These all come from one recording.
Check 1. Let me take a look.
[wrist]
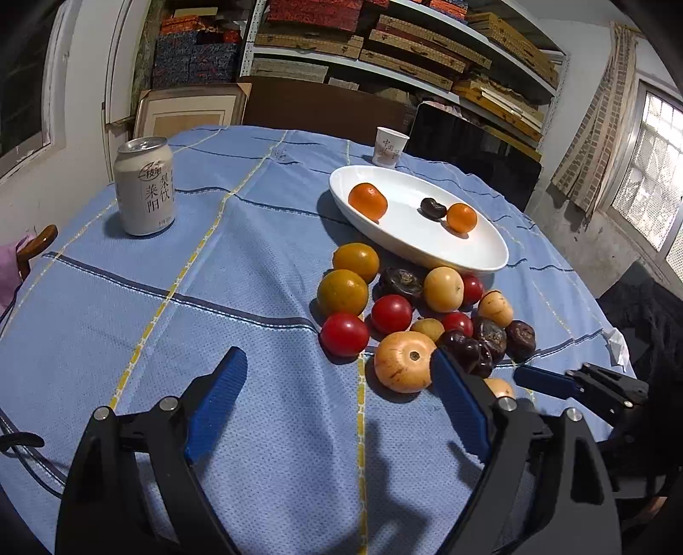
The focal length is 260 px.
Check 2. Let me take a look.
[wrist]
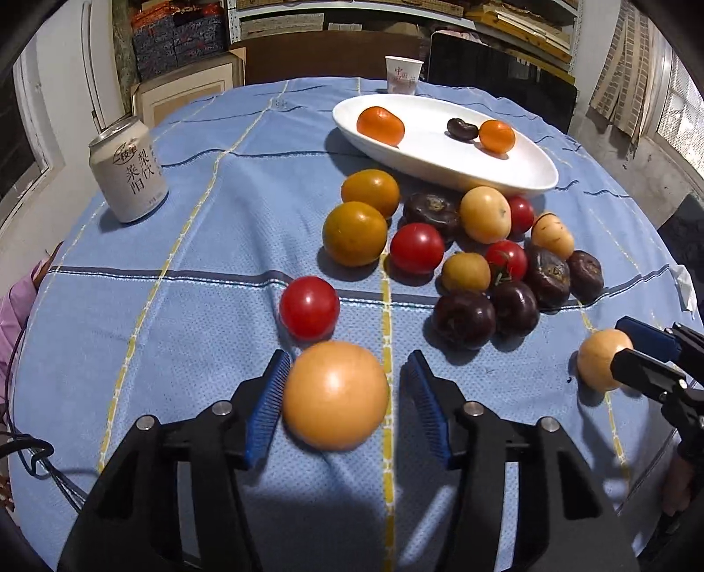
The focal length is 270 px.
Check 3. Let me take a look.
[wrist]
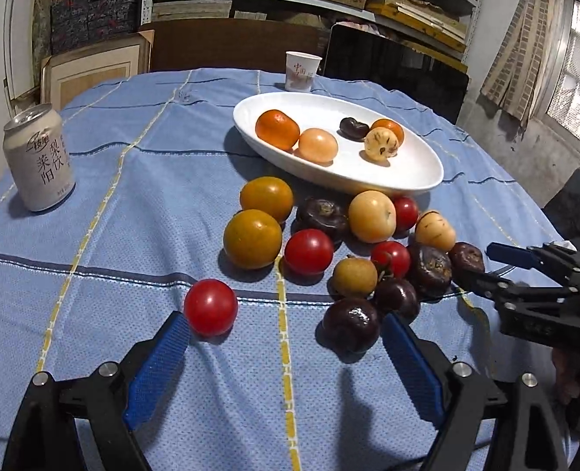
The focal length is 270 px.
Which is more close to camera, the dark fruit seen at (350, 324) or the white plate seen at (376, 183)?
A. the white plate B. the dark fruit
B
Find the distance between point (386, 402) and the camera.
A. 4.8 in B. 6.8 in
A
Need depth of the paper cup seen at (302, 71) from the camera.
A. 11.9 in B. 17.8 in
B
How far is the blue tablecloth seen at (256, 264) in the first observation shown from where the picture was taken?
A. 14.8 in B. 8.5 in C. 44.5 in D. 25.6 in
B
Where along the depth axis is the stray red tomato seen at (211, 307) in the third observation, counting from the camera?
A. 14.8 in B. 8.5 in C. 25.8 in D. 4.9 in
D
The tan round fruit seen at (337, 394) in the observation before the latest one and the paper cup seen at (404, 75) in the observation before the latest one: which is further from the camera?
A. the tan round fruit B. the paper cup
B
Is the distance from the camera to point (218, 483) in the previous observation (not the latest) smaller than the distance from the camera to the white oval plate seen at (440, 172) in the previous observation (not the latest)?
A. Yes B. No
A
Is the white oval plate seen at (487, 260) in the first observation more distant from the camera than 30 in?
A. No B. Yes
A
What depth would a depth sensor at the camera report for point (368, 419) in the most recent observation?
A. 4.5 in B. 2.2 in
A
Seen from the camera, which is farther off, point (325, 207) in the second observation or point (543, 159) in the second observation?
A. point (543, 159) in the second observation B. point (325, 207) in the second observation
A
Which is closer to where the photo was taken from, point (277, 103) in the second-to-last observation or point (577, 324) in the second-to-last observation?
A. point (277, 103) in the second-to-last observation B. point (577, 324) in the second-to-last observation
B
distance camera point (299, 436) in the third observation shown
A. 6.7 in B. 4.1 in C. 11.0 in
B
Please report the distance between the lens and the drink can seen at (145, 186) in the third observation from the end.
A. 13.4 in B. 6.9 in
B
